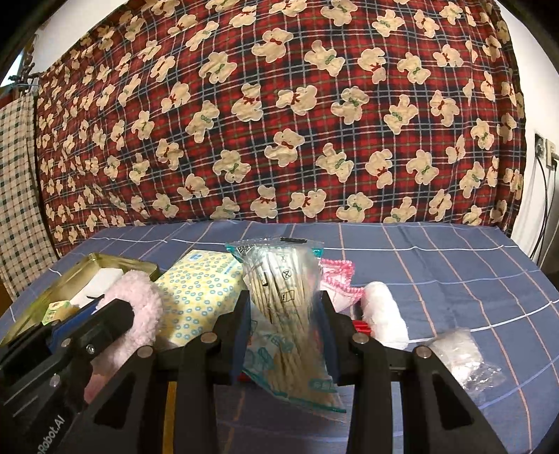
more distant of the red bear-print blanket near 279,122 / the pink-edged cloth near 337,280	The red bear-print blanket.
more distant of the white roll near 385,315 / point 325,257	Point 325,257.
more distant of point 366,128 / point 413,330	Point 366,128.
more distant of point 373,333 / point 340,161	Point 340,161.
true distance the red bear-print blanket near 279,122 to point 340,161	136 millimeters.
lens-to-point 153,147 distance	399 millimeters.
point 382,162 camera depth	375 millimeters.
